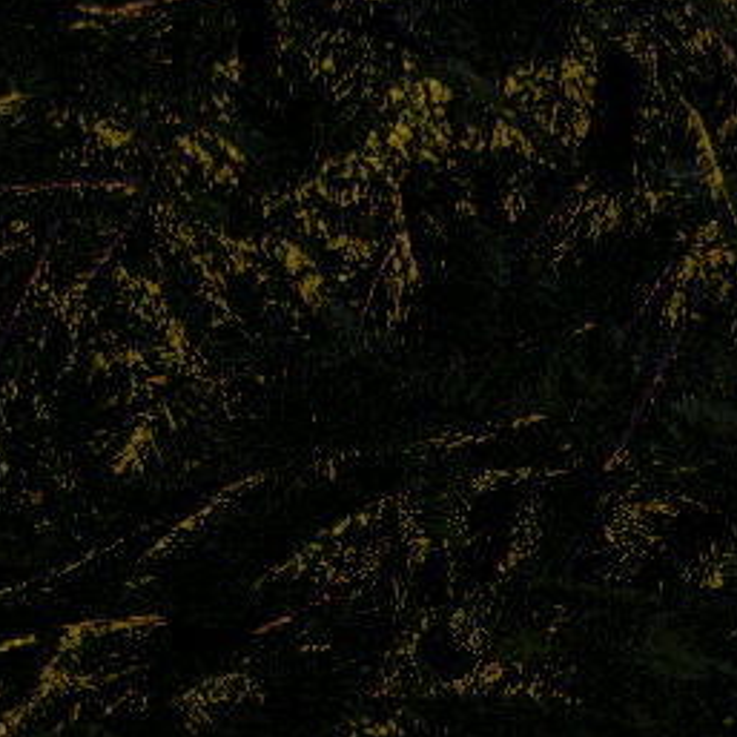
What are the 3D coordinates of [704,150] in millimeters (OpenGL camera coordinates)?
(304, 186, -845)

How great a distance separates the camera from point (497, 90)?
150cm

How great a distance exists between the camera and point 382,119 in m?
1.48

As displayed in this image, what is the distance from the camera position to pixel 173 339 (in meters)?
1.25

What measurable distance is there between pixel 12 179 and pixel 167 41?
1.31 ft

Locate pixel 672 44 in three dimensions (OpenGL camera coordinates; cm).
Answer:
(32, 32, -100)

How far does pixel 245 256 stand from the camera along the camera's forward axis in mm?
1371

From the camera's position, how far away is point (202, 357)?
1262 mm

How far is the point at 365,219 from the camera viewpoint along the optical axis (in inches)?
56.6

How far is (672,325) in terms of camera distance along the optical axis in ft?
4.24

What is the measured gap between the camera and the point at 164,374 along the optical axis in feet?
4.01

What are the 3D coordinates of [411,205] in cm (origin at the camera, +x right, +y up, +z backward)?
(7, 23, -145)

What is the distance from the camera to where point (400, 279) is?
1422 millimetres
